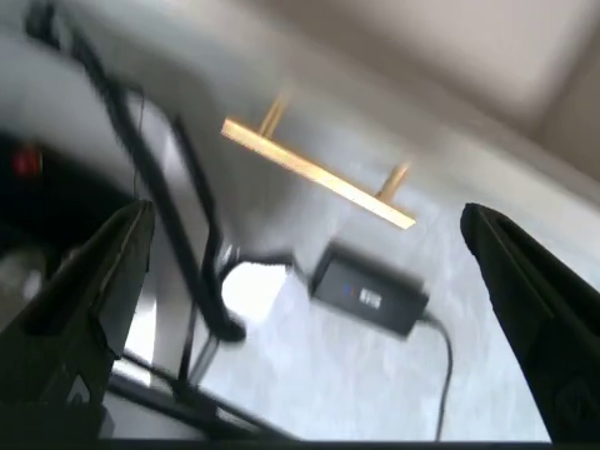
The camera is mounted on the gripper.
**Question:** Estimate the distance between the camera and the surface at (361, 361).
[A] 80.6 cm
[B] 45.2 cm
**Answer:** A

**Question:** What distance is the surface at (134, 139) from the camera at?
[A] 199.1 cm
[B] 431.1 cm
[C] 92.0 cm
[D] 42.5 cm
**Answer:** D

**Question:** Would you say the surface at (525, 403) or the surface at (1, 75) is farther from the camera?
[A] the surface at (1, 75)
[B] the surface at (525, 403)
**Answer:** B

**Question:** What's the camera depth reading for the surface at (290, 360)?
[A] 79.6 cm
[B] 356.9 cm
[C] 168.6 cm
[D] 755.6 cm
**Answer:** A

**Question:** The surface at (525, 403) to the surface at (361, 361), how far?
[A] 120.6 cm
[B] 67.3 cm
[C] 21.0 cm
[D] 37.6 cm
**Answer:** D

**Question:** Please tell me the depth of the surface at (425, 306) as seen from the camera.
[A] 51.1 cm
[B] 78.9 cm
**Answer:** B

**Question:** Estimate how far from the lens the surface at (259, 340) is.
[A] 161.4 cm
[B] 77.9 cm
**Answer:** B

